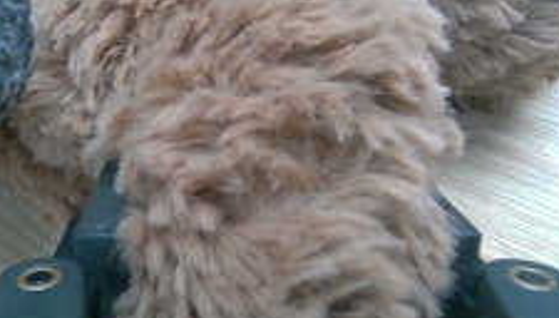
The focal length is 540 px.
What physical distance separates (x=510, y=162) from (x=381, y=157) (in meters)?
0.123

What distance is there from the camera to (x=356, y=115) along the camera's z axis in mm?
77

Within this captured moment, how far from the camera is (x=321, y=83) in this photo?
7.8 cm

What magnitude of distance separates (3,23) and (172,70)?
5.8 cm

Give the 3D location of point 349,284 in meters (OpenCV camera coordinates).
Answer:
(0.008, 0.016, 0.069)

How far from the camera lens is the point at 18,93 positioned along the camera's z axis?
0.378 feet

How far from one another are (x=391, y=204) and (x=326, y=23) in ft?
0.094

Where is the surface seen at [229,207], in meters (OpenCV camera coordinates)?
(-0.007, 0.007, 0.074)

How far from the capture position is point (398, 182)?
0.247ft

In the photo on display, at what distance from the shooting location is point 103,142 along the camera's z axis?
0.281 ft

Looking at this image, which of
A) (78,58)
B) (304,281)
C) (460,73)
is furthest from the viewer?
(460,73)

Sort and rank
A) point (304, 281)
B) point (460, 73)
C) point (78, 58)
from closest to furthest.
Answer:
point (304, 281) → point (78, 58) → point (460, 73)

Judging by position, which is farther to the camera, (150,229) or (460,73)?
(460,73)

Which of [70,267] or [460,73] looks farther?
[460,73]

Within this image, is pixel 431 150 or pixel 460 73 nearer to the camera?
pixel 431 150

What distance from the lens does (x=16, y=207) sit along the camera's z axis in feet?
0.612

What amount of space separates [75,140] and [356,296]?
61mm

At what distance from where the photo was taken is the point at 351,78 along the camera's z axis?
0.079 meters

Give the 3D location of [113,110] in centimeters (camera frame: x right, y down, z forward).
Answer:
(-2.7, -0.8, 8.4)

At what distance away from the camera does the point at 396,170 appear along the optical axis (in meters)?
0.076

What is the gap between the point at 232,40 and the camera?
83mm

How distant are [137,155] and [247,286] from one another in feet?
0.080

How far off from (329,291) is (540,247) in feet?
0.383
